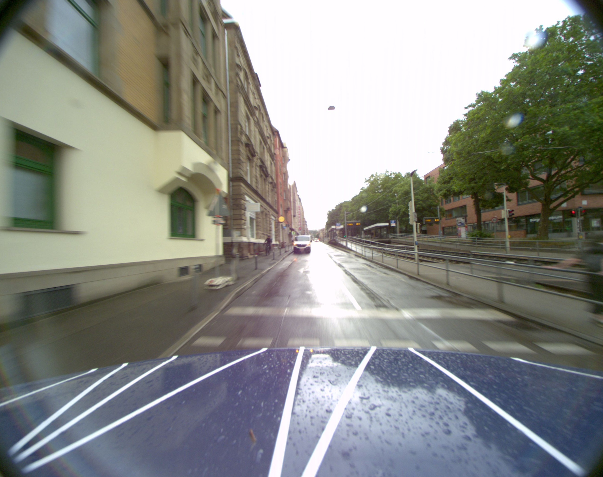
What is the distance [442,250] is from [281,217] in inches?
749

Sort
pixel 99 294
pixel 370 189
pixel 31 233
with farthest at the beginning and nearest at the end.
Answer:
pixel 370 189 → pixel 99 294 → pixel 31 233

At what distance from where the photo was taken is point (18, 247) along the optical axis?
3.47 metres

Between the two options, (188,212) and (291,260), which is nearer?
(188,212)

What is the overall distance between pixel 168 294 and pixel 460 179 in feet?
90.1

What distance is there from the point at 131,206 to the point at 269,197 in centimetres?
1871

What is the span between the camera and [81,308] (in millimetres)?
4271

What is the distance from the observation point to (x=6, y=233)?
139 inches

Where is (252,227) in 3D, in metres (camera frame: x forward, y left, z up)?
(18.65, 4.44, 1.18)

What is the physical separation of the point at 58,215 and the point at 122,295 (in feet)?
7.02

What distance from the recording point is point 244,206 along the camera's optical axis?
14.7 metres

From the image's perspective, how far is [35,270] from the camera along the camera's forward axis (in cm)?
369

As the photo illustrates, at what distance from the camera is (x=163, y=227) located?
22.6 feet

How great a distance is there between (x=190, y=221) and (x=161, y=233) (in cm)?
251

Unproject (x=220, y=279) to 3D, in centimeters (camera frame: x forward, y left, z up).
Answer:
(824, 321, -150)

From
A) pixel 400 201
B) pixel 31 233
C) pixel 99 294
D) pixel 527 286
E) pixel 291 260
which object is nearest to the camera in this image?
pixel 31 233

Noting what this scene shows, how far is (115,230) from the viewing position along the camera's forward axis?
5212 mm

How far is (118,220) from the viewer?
17.4 ft

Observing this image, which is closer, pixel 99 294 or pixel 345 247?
pixel 99 294

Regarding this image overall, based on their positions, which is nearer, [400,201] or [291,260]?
[291,260]

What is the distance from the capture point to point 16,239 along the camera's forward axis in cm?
342

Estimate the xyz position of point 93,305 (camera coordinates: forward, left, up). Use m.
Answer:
(4.51, 4.45, -1.38)

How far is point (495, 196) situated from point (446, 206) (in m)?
24.9
